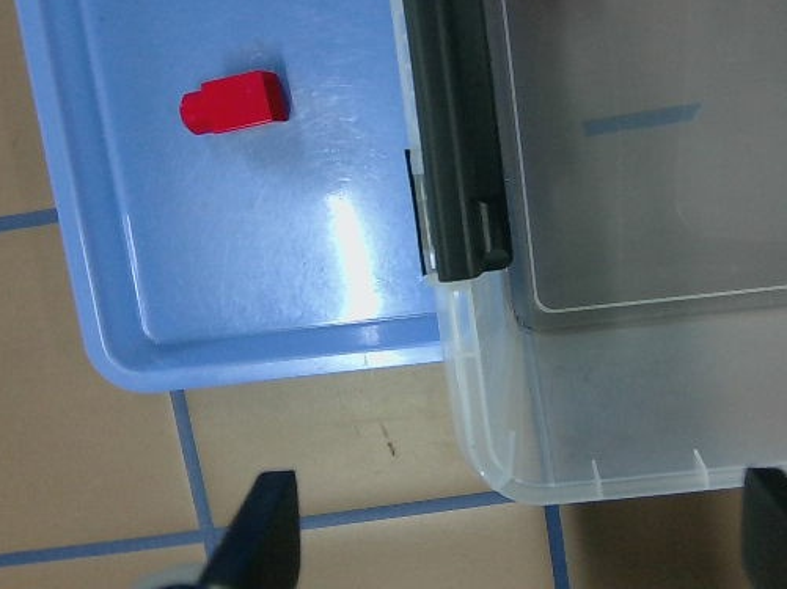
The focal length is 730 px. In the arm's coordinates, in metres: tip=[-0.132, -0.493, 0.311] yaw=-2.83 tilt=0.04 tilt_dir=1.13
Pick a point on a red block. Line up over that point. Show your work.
Red block: pixel (242, 101)
Where the gripper would land: (502, 238)
Offset right in the picture ≈ -0.155 m
Offset up in the picture ≈ 0.090 m
Picture right, in the arm's axes = (cos(yaw), sin(yaw)) = (cos(-2.83), sin(-2.83)) = (-0.952, -0.307)
Picture up, in the arm's axes = (-sin(yaw), cos(yaw)) = (0.307, -0.952)
Move = offset right · picture right + offset up · picture up = -0.155 · (-0.952, -0.307) + 0.090 · (0.307, -0.952) = (0.175, -0.038) m
Target = tip + move = (-0.132, -0.493) + (0.175, -0.038) = (0.043, -0.531) m
Distance to move = √(0.175² + (-0.038)²) = 0.179 m
Lined up already (within 0.02 m)? 0.179 ≥ 0.02, so no
